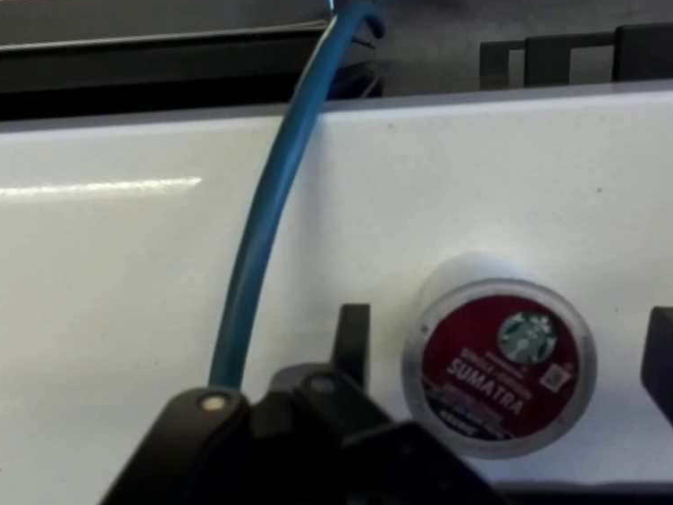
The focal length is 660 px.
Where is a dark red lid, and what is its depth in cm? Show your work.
Position in the image: (499, 366)
Endpoints: (402, 369), (595, 369)
Span in the image = 595 - 402 = 193 px
Real span: about 4.9 cm
Depth = focal length * real span / span in the image = 660 * 4.9 / 193 = 16.8 cm
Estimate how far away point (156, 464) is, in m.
0.097
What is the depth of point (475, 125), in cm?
18.6
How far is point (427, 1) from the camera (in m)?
0.950
